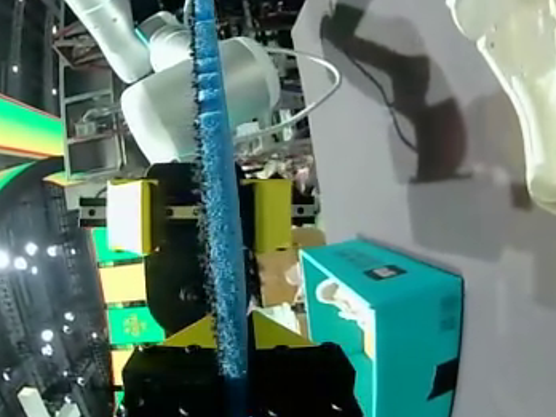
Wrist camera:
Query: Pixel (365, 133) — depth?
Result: Looks like 632 millimeters.
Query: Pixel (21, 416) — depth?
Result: Looks like 3613 millimeters.
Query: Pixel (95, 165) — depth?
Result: Looks like 2216 millimeters.
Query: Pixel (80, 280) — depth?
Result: Looks like 6057 millimeters.
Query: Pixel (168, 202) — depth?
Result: Looks like 189 millimeters.
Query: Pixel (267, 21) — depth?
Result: Looks like 2373 millimeters.
